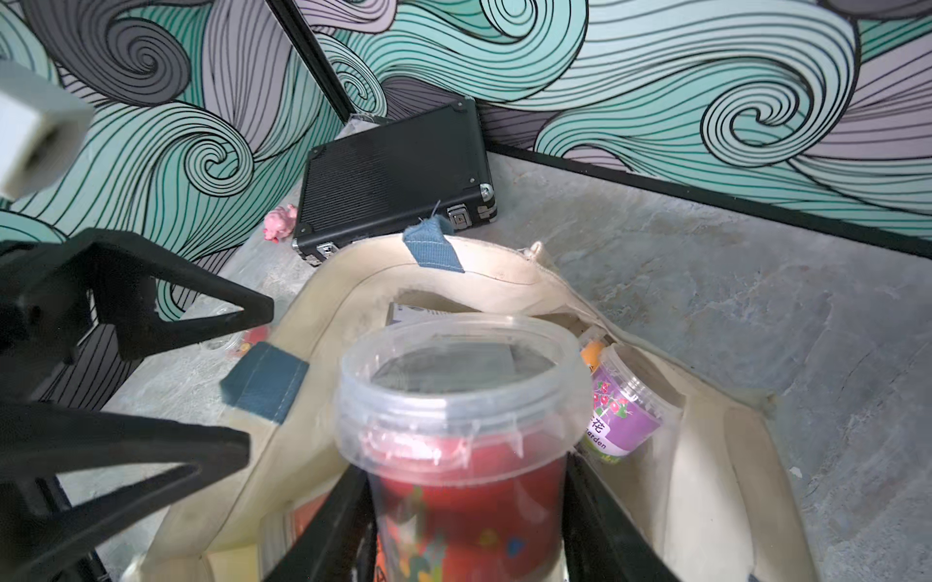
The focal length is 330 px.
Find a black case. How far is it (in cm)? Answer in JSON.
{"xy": [409, 168], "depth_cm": 48.4}
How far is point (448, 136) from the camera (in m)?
0.496
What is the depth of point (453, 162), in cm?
46.8
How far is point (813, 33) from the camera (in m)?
0.283
